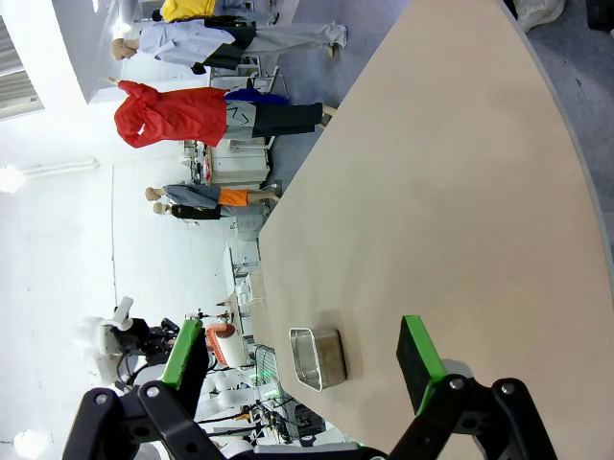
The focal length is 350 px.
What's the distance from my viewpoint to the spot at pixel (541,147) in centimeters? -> 23 cm
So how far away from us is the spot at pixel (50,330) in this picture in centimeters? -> 414 cm
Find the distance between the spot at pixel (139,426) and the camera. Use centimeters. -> 8 cm
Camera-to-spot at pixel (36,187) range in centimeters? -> 457 cm
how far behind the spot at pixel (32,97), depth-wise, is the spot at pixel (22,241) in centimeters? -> 92 cm
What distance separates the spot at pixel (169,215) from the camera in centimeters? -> 538 cm
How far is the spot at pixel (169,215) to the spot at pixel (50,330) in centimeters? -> 273 cm
